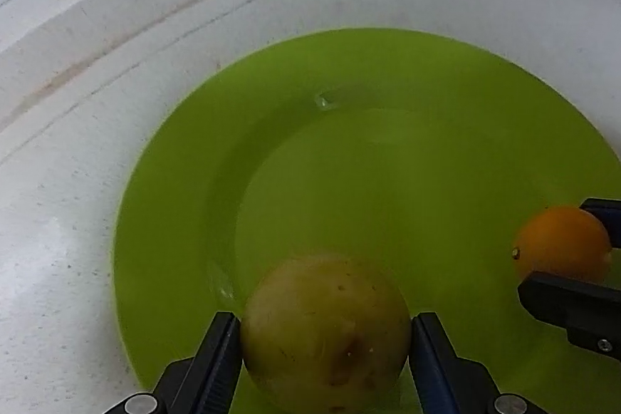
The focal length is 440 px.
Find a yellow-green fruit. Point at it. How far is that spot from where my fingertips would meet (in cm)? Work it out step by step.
Where the fingertips would meet: at (324, 325), depth ≈ 13.1 cm
Yellow-green fruit: at (323, 320), depth ≈ 9.9 cm
Ahead = object depth − fingertip depth = 9.9 − 13.1 = -3.2 cm
Right of the fingertips ≈ 0.0 cm
Down from the fingertips ≈ -1.0 cm
Total distance = √(ahead² + right² + down²) = √((-3.2)² + 0.0² + (-1.0)²) = 3.4 cm
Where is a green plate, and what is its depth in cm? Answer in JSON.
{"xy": [402, 149], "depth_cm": 19.2}
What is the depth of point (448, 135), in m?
0.20
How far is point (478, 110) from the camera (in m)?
0.20
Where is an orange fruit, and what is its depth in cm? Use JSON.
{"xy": [561, 239], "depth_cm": 13.4}
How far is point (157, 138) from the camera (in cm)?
17.3
